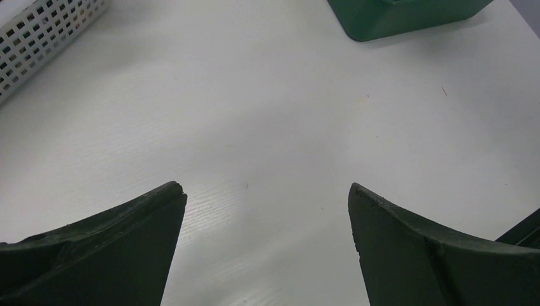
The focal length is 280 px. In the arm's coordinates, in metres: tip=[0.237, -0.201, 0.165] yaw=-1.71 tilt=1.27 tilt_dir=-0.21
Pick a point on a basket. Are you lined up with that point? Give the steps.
Basket: pixel (42, 23)
Where the gripper would land if it went straight down: (236, 223)
Error right in the picture ≈ -0.193 m
Error up in the picture ≈ 0.161 m
Picture right, in the arm's axes = (cos(yaw), sin(yaw)) = (cos(-1.71), sin(-1.71)) = (-0.139, -0.990)
Picture up, in the arm's axes = (-sin(yaw), cos(yaw)) = (0.990, -0.139)
Move = error right * picture right + error up * picture up = -0.193 * (-0.139, -0.990) + 0.161 * (0.990, -0.139) = (0.186, 0.169) m
New position = tip + move = (0.237, -0.201) + (0.186, 0.169) = (0.423, -0.032) m
Length of the move = sqrt(0.186^2 + 0.169^2) = 0.251 m
Lined up (within 0.02 m)? 0.251 >= 0.02, so no
